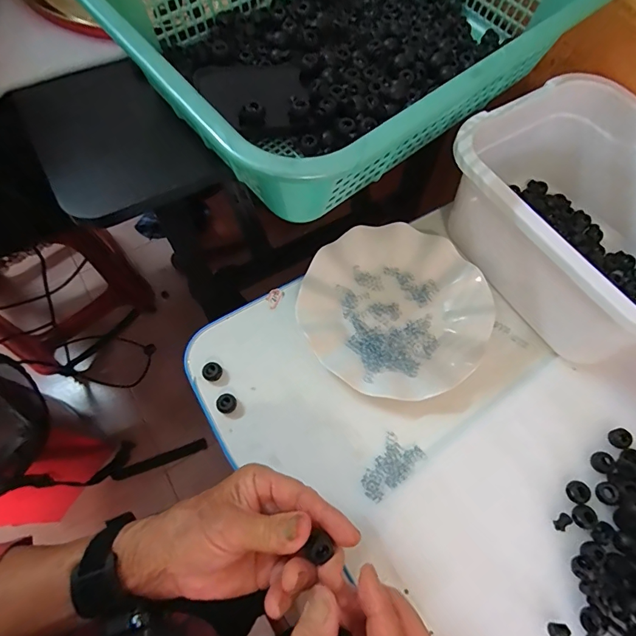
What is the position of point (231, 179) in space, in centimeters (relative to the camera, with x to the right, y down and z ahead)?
(-10.4, -16.7, 50.0)

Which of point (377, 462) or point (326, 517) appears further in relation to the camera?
point (377, 462)

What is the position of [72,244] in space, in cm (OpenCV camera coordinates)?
(-48.9, -14.7, 82.8)

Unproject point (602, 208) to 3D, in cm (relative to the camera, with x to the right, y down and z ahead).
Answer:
(31.2, -12.0, 45.5)

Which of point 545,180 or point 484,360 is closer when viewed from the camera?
point 484,360

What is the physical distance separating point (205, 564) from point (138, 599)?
66 mm

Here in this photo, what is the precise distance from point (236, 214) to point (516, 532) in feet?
1.51

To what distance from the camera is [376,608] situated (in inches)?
8.94

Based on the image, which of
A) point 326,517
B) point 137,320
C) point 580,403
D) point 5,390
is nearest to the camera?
point 326,517

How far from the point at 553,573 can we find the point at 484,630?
0.07 metres

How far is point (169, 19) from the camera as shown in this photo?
0.39 m

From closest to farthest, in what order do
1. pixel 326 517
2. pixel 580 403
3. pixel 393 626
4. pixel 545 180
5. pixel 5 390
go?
pixel 393 626 → pixel 326 517 → pixel 580 403 → pixel 545 180 → pixel 5 390

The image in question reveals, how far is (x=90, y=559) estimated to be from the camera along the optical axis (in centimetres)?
28.6

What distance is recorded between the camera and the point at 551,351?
0.41 metres

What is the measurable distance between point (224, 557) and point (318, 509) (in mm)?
66

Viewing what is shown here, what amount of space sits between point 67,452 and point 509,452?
0.80 metres

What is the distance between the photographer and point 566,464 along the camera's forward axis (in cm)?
36.4

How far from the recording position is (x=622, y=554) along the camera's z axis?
328 millimetres

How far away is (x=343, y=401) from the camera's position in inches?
15.25

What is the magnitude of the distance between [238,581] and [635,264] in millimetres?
484

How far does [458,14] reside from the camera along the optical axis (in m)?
0.44

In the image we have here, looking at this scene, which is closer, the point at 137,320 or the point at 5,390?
the point at 5,390

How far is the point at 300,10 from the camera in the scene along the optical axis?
417 millimetres
